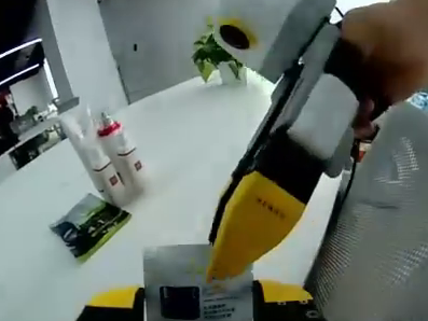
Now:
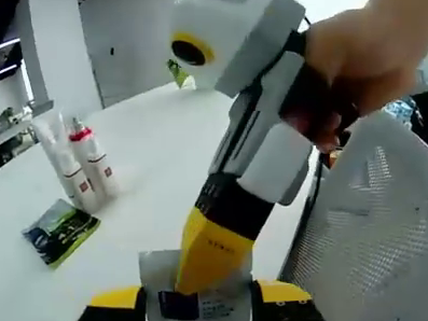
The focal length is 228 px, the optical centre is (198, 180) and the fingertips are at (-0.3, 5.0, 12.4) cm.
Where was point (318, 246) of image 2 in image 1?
[349, 239]
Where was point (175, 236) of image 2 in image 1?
[205, 229]
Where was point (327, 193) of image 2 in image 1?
[357, 187]
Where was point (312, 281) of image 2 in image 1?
[342, 275]
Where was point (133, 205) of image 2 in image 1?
[163, 199]
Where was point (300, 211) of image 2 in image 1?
[331, 206]
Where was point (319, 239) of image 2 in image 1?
[350, 233]
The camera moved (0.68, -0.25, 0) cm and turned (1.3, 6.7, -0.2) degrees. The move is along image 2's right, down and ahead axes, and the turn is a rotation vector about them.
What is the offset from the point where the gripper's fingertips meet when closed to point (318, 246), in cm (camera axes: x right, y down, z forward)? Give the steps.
Same point in image 1: (349, 239)
Lens distortion: too large to triangulate
Depth ≈ 22.4 cm
Right of the camera ≈ 13.5 cm
Down from the camera ≈ 7.5 cm
From the fingertips = (right, down, depth) - fingertips = (13.5, 7.5, 22.4) - (-0.3, 5.0, 12.4) = (13.8, 2.5, 10.0) cm
Between the fingers? no
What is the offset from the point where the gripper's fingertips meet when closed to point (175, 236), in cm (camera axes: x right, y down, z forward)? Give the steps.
Same point in image 1: (205, 229)
Lens distortion: small
With the camera's turn undone = (205, 229) rotated by (-1.3, -6.7, 0.2) degrees = (178, 235)
Shift in x = 178 - 175 = 3 px, too small to triangulate
Depth ≈ 29.3 cm
Right of the camera ≈ -3.1 cm
Down from the camera ≈ 7.4 cm
From the fingertips = (right, down, depth) - fingertips = (-3.1, 7.4, 29.3) - (-0.3, 5.0, 12.4) = (-2.8, 2.4, 16.9) cm
Between the fingers? no
